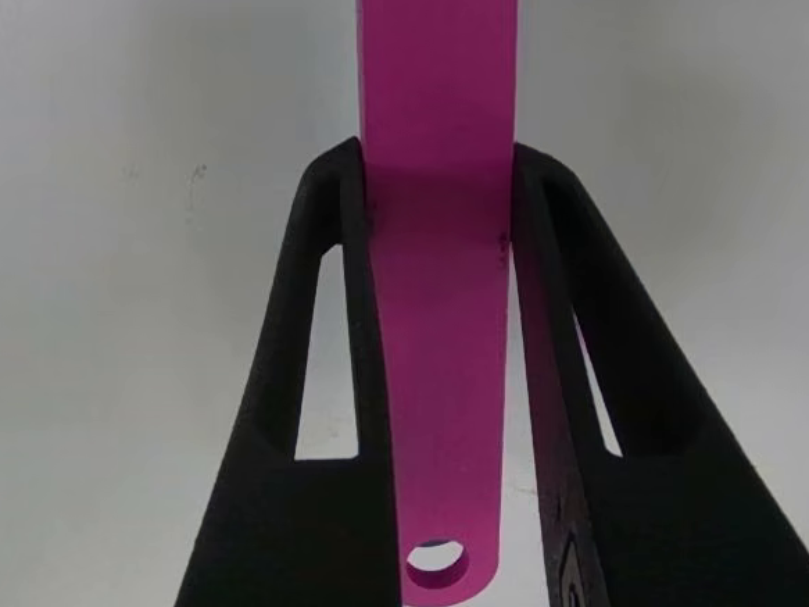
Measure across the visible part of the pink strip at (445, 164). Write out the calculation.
Actual size ~ 2.0 cm
Edges: (364, 164), (512, 164)
Apparent size = 512 - 364 = 148 px
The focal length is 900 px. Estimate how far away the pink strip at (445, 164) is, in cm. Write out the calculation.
Depth = focal length * actual size / apparent size = 900 * 2.0 / 148 = 12.2 cm
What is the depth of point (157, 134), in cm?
15.3
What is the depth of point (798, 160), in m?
0.159
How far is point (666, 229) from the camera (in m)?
0.162
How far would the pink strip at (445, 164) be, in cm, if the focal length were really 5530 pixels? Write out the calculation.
Depth = focal length * actual size / apparent size = 5530 * 2.0 / 148 = 74.7 cm
